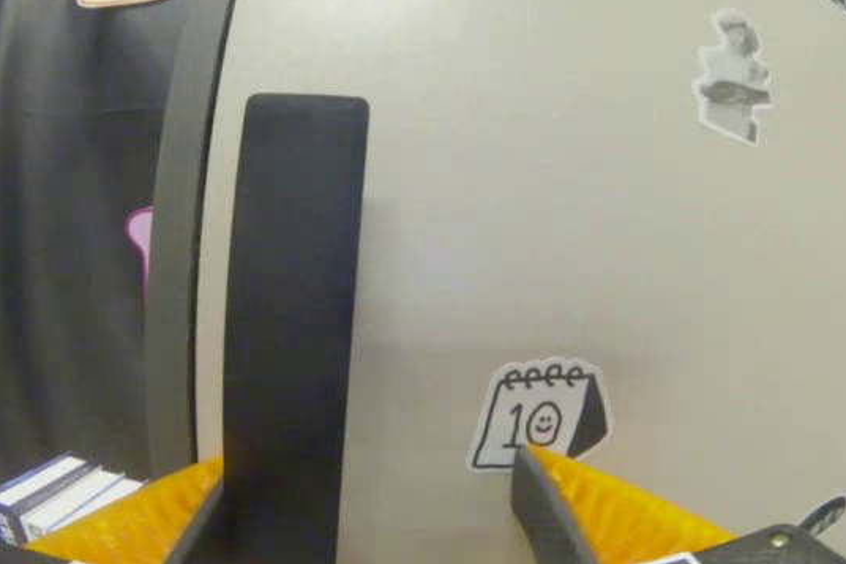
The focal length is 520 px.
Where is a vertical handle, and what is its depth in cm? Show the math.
Pixel: (294, 233)
Edge pixels: (226, 331), (350, 340)
Size in the image = √((350 − 226)² + (340 − 331)²) = 124 px
Actual size ≈ 2.8 cm
Depth = focal length × actual size / size in the image = 520 × 2.8 / 124 = 11.7 cm
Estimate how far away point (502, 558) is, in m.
0.143
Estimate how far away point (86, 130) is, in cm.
59.9
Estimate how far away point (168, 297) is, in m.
0.146
